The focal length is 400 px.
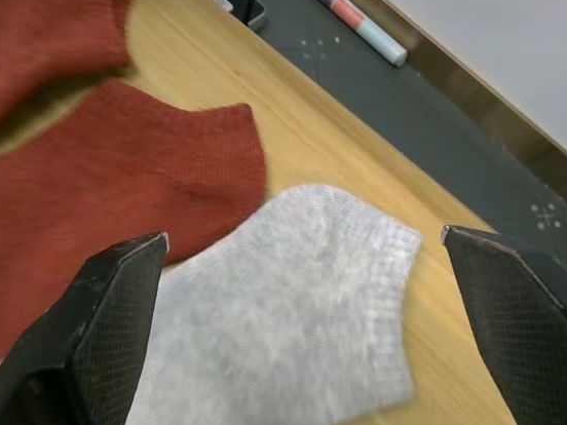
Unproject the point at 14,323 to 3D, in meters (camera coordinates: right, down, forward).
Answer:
(-0.105, 0.044, 0.154)

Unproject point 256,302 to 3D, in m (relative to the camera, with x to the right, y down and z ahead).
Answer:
(-0.012, 0.039, 0.176)

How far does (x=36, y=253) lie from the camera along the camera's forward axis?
164 millimetres

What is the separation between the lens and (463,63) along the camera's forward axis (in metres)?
1.018

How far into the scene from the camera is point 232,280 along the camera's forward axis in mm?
179

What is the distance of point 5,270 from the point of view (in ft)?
0.520

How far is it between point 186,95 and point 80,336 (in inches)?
6.71

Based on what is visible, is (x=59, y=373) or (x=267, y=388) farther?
(x=267, y=388)

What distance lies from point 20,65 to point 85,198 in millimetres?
72

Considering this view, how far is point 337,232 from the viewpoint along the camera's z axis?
19.4 centimetres

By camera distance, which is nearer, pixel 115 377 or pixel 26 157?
pixel 115 377

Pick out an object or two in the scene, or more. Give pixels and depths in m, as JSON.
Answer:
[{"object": "grey sock", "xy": [294, 336], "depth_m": 0.173}]

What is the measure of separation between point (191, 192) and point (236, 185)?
2.2 centimetres

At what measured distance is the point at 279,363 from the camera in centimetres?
16.7

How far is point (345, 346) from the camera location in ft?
0.571

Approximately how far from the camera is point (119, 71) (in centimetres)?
20.3

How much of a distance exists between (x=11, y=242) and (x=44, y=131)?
5.5 cm
